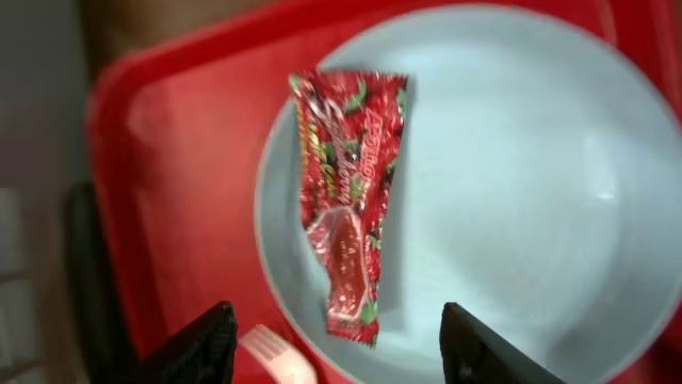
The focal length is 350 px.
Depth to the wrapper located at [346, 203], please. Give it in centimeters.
17.3 cm
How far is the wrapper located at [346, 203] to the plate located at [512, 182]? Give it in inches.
3.1 in
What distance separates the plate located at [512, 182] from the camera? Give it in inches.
6.3 in
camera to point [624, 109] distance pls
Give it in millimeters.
135 mm
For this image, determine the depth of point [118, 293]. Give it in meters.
0.222 m
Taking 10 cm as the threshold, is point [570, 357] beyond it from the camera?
Yes
